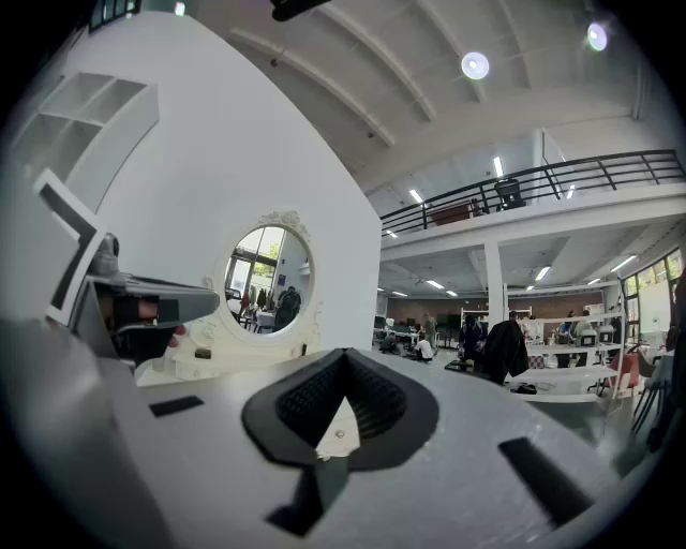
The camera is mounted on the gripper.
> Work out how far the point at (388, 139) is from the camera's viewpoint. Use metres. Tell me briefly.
3.79 meters from the camera.
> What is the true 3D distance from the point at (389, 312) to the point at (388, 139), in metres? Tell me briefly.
Somewhere around 6.14 meters.
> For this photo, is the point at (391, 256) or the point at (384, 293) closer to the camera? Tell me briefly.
The nearer one is the point at (391, 256).
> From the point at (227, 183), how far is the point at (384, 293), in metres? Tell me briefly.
Roughly 6.06 meters.
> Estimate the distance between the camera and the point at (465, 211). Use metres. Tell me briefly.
Roughly 2.71 meters from the viewpoint.
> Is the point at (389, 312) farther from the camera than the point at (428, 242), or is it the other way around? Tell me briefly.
Farther: the point at (389, 312)
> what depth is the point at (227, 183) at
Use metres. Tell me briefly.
I'd estimate 0.63 meters.
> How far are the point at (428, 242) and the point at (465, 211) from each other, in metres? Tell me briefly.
Close to 1.03 meters.
